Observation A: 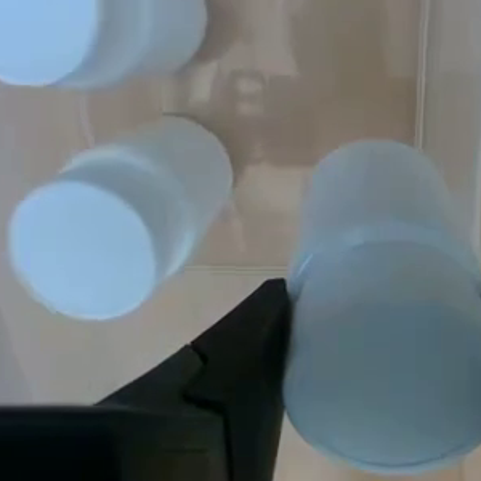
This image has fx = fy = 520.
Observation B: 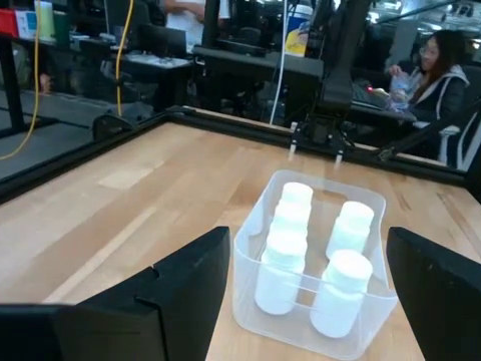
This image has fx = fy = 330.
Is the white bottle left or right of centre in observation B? right
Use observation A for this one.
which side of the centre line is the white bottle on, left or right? left
